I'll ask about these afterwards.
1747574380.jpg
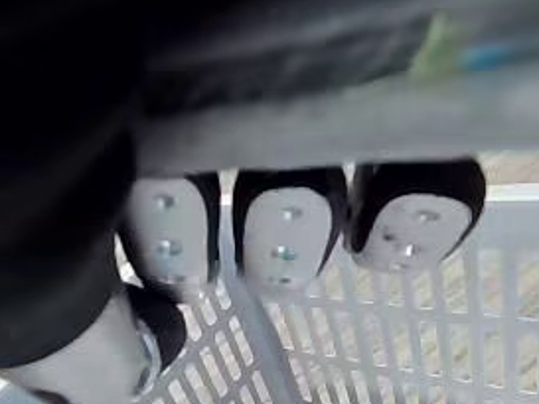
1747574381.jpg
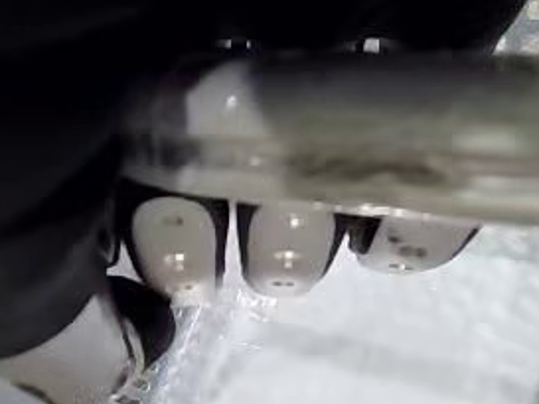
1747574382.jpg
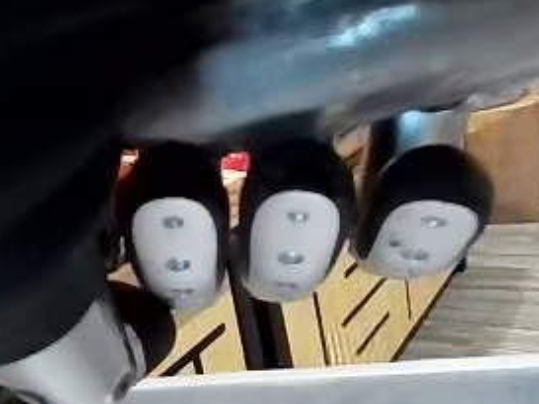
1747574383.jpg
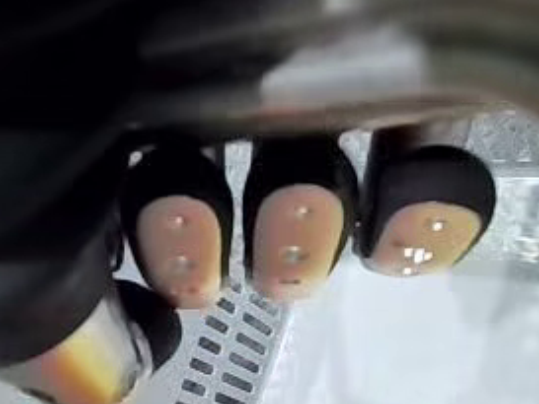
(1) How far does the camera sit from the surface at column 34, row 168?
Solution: 61 mm.
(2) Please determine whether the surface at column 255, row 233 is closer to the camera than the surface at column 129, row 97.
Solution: No.
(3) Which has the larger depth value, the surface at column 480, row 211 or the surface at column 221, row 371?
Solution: The surface at column 221, row 371.
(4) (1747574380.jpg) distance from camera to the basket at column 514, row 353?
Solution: 259 mm.
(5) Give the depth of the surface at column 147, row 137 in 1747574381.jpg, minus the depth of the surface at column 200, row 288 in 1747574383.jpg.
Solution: -32 mm.
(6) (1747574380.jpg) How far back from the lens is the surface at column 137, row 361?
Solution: 97 mm.
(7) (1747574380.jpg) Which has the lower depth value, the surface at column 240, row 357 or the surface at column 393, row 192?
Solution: The surface at column 393, row 192.
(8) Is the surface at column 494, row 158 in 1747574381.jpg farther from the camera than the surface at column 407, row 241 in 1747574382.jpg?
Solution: No.
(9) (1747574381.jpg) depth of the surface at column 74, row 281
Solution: 75 mm.
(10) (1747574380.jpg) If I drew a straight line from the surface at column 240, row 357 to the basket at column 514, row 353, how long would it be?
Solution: 136 mm.
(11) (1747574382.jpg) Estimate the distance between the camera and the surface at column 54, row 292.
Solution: 72 mm.
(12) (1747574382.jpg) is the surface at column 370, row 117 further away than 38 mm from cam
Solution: Yes.
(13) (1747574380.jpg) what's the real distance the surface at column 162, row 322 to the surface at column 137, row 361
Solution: 14 mm.
